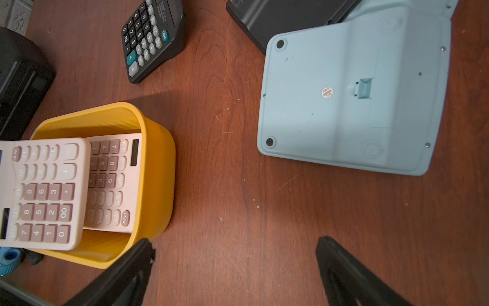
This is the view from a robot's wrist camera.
the shallow yellow plastic storage box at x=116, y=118 above/below tool axis (wrist cam) - Up 0.024 m
the black plastic case at x=265, y=18 above/below tool axis (wrist cam) - Up 0.124 m
